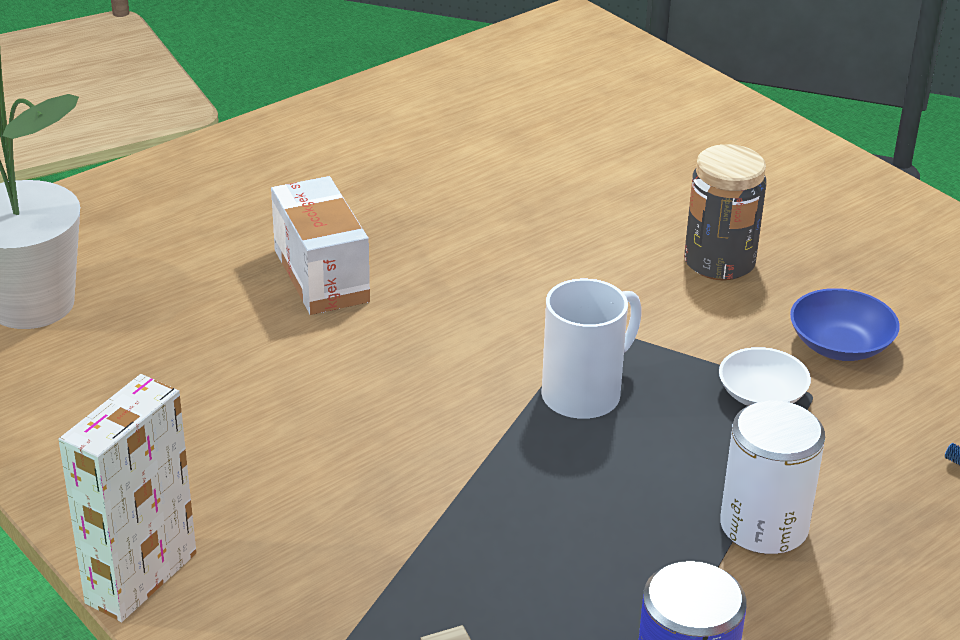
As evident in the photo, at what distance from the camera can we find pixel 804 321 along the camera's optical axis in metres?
1.713

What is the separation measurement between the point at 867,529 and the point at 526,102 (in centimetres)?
76.3

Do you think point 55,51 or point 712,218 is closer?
point 712,218

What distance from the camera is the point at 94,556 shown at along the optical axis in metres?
1.368

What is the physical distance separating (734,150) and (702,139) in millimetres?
256

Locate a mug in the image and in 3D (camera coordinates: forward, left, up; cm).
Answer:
(586, 349), at (155.9, -9.3, -2.6)

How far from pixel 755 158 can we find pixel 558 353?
323 millimetres

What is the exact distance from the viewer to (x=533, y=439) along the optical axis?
158.1cm

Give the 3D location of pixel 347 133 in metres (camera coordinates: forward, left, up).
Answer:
(2.005, 0.149, 0.210)

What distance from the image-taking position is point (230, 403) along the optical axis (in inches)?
63.66

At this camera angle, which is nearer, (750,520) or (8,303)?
(750,520)

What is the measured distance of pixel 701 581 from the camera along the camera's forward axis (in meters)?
1.288

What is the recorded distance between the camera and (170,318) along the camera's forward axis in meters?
1.719

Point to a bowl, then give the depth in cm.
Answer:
(844, 323), 172.5 cm

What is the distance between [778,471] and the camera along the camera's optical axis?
1.409m

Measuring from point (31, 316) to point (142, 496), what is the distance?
394mm

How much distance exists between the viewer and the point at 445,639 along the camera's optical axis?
1.339m

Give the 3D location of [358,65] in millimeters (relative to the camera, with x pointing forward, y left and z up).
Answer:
(3799, 259, 543)

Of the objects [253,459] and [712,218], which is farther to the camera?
[712,218]
